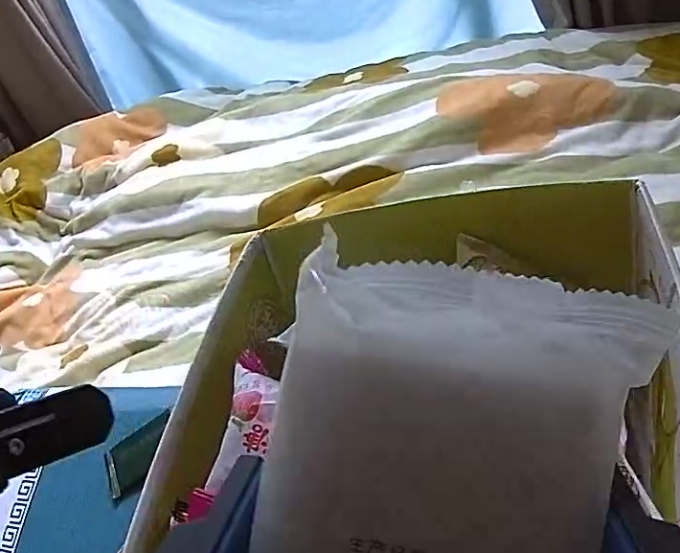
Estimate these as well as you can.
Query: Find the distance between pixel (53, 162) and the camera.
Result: Looks like 1284mm.
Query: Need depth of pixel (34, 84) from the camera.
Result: It's about 1444mm away.
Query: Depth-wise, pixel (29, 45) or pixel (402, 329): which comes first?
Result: Pixel (402, 329), it seems.
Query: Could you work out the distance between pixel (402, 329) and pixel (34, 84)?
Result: Close to 1696mm.
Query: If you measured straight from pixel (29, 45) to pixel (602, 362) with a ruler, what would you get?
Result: My estimate is 1681mm.
